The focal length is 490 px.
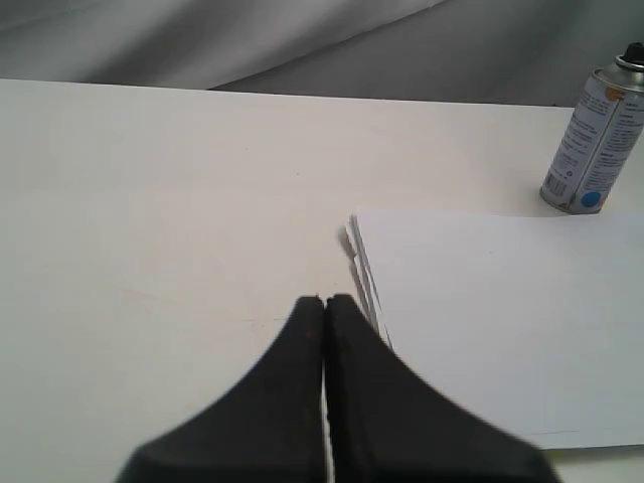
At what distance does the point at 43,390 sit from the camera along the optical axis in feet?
0.938

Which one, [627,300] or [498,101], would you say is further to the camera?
[498,101]

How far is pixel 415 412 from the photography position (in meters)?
0.068

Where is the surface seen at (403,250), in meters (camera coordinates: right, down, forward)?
(0.069, 0.026, 0.413)

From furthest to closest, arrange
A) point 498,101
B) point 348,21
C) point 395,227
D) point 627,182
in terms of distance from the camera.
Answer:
point 498,101 > point 348,21 > point 627,182 > point 395,227

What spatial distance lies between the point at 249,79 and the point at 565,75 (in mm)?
668

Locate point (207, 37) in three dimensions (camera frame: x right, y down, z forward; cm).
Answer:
(-20.1, -32.4, 89.0)

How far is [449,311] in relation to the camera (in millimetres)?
364

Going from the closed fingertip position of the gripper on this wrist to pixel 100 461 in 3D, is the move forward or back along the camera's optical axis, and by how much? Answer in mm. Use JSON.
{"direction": "forward", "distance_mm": 137}

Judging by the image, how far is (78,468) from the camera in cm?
25.3

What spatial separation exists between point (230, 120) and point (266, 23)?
0.380 meters

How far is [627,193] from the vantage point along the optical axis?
1.786 ft

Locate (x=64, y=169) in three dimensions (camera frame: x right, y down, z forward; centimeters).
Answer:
(-24.0, -4.6, 47.0)

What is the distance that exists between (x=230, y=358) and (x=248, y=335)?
0.021 meters

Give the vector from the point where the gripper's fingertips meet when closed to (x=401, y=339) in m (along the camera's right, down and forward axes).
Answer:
(0.054, 0.050, 0.217)

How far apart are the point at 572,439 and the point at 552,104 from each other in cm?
96.8

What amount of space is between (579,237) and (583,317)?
11.2 centimetres

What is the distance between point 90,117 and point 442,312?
1.449ft

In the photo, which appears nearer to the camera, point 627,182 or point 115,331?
point 115,331

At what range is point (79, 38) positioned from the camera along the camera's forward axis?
0.852 metres

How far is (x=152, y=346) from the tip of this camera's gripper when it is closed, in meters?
0.231

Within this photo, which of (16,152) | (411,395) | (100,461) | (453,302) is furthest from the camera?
(16,152)

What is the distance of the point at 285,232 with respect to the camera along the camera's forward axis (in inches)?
16.78

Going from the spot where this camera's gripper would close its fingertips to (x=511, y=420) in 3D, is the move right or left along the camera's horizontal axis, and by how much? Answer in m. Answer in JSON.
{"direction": "right", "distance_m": 0.112}

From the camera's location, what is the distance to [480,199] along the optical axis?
504 millimetres

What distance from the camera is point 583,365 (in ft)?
1.102

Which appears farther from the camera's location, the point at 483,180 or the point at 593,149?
the point at 483,180
